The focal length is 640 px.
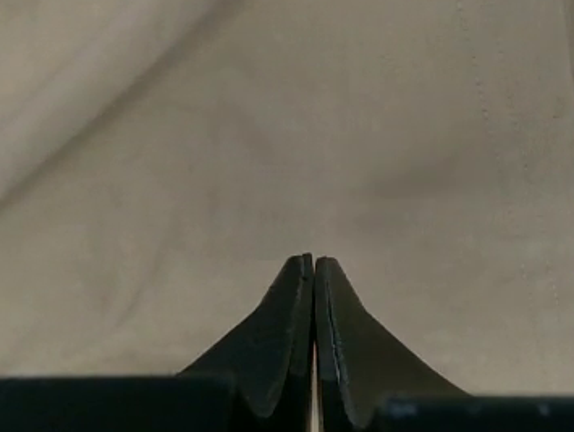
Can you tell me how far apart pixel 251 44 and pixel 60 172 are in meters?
0.066

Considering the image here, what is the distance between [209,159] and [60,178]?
44 mm

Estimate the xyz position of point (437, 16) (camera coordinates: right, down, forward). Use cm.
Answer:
(3.7, -4.9, 15.3)

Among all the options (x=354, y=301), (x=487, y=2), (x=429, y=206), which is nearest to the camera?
(x=354, y=301)

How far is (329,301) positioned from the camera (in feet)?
0.367

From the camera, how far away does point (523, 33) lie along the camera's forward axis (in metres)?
0.152

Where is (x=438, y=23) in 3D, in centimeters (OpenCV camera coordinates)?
(3.7, -4.7, 15.3)

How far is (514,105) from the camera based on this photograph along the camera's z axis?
0.524ft

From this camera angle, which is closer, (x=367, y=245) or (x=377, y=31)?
(x=377, y=31)

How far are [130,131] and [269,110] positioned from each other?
39 mm

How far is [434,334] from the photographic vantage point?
0.192 metres

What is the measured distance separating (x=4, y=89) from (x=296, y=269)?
0.321 ft

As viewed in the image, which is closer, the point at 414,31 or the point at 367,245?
the point at 414,31

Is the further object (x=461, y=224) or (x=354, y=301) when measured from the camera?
(x=461, y=224)

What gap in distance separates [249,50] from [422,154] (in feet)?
0.173

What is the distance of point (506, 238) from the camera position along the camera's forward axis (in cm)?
17.6

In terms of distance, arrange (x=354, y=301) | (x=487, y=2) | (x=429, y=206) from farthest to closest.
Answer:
(x=429, y=206) > (x=487, y=2) > (x=354, y=301)

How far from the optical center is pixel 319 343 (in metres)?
0.095

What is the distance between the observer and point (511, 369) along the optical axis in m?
0.195

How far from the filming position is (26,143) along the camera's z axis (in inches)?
7.03

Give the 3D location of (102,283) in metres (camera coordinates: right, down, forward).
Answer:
(-0.056, 0.020, 0.197)

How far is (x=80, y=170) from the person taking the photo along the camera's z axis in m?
0.181

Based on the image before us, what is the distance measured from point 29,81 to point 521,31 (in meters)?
0.128
